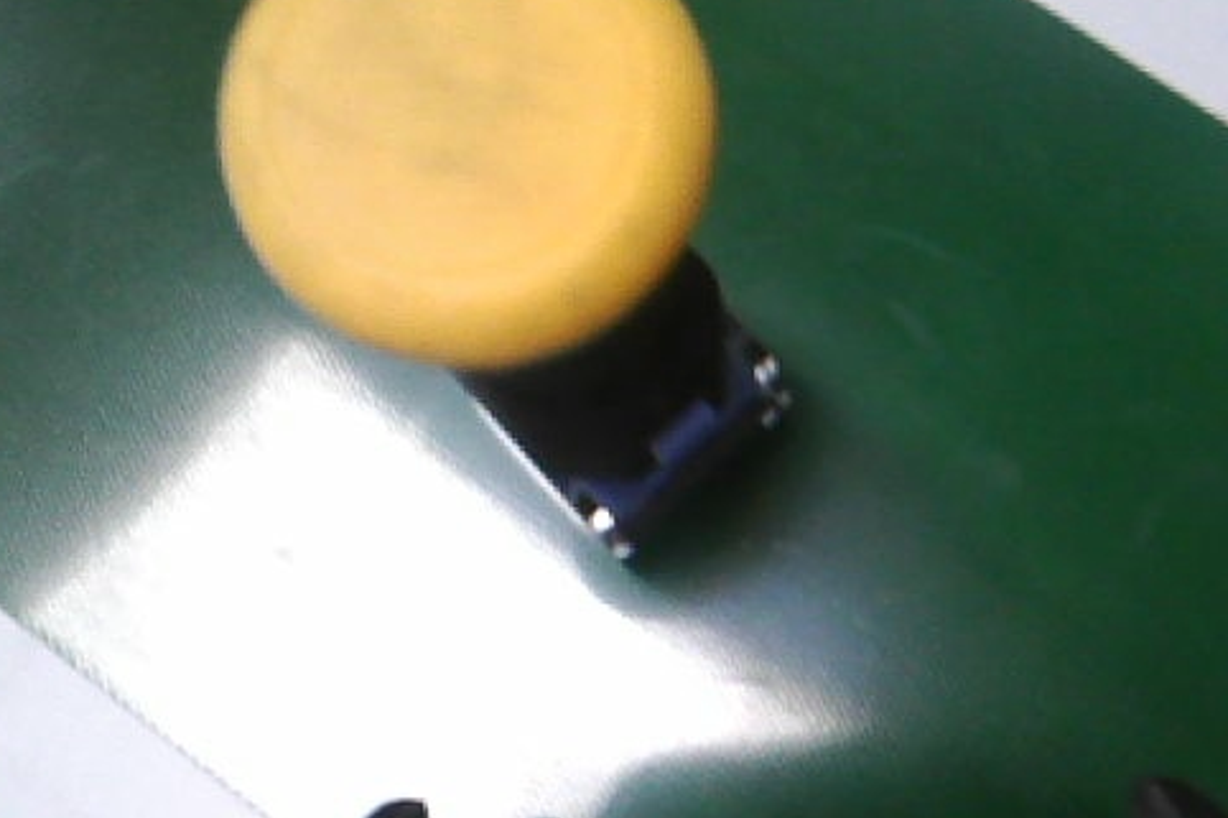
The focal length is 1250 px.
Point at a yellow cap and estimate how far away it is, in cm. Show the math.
Position in the image: (467, 146)
Endpoints: (222, 165), (709, 165)
Span in the image = 709 − 222 = 487 px
True span ≈ 3.3 cm
Distance from the camera = focal length × true span ÷ span in the image = 1250 × 3.3 ÷ 487 = 8.5 cm
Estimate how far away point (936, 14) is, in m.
0.17
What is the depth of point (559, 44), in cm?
8.4
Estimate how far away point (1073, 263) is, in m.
0.17
